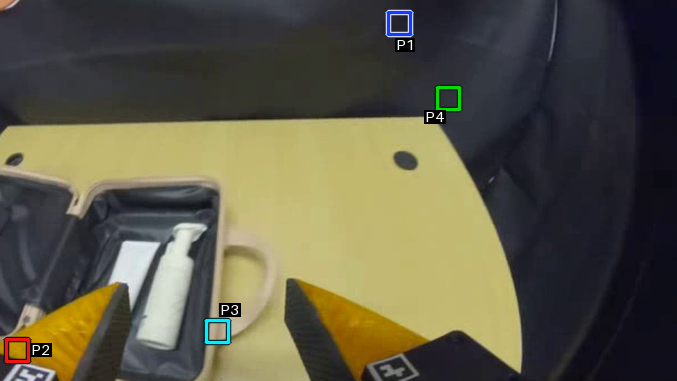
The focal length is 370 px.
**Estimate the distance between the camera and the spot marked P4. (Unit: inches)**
~30.3 inches

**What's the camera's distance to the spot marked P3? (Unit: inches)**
~13.9 inches

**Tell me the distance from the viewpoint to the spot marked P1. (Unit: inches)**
~23.8 inches

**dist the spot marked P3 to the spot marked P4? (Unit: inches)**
~27.4 inches

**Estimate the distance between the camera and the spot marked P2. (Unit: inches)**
~2.7 inches

